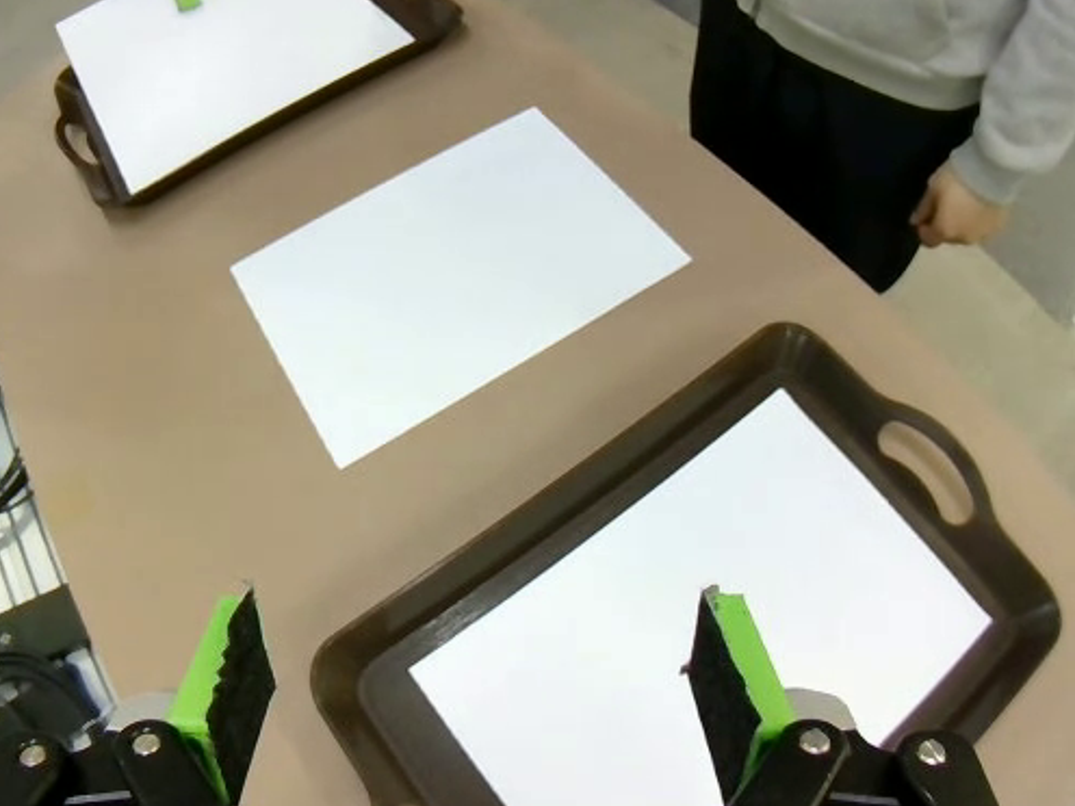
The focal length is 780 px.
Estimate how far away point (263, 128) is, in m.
0.66
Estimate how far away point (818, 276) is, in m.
0.54
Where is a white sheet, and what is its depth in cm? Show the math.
Position in the image: (480, 258)
Edge pixels: (284, 369), (607, 180)
Apparent span = sqrt((607 - 284)**2 + (369 - 180)**2) = 374 px
True span ~ 29.1 cm
Distance = focal length * true span / apparent span = 780 * 29.1 / 374 = 60.7 cm
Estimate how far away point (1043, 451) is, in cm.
131.1
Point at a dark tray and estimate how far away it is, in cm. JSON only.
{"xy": [397, 742], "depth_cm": 41.4}
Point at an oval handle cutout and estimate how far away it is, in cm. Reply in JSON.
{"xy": [902, 443], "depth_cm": 45.7}
